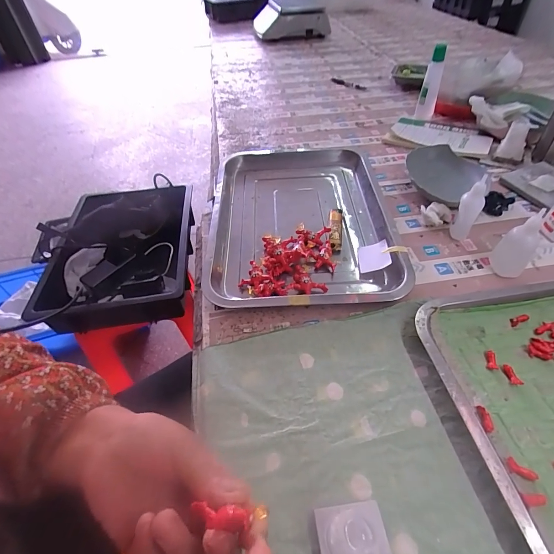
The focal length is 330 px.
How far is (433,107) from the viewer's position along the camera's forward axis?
0.727 metres

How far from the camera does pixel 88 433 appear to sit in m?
0.255

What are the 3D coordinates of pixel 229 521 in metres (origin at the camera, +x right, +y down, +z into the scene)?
(-0.028, 0.146, 0.194)

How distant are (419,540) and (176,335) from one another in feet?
3.783

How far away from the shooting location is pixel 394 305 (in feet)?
1.265

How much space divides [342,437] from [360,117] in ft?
2.457

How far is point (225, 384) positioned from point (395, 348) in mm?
187

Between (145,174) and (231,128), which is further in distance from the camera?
(145,174)

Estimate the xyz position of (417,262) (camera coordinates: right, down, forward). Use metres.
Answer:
(0.191, -0.019, 0.441)

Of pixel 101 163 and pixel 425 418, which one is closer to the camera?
pixel 425 418

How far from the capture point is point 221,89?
1.032m

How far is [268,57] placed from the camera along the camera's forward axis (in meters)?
1.235

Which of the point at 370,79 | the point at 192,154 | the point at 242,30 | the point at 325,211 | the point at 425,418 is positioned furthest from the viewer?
the point at 192,154

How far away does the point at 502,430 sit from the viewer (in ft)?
0.960

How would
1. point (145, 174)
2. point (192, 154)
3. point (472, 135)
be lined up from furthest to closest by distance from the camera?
point (192, 154), point (145, 174), point (472, 135)

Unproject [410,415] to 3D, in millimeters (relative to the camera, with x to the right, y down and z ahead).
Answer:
(125, 131, 307)

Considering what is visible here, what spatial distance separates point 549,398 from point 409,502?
6.88 inches

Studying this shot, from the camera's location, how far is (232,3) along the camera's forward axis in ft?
5.281

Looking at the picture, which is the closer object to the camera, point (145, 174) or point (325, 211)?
point (325, 211)

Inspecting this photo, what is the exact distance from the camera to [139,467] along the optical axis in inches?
9.21

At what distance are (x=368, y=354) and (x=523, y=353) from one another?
16.1 centimetres

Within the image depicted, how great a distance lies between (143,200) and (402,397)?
2.819 ft

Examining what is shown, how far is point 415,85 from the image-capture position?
895 millimetres
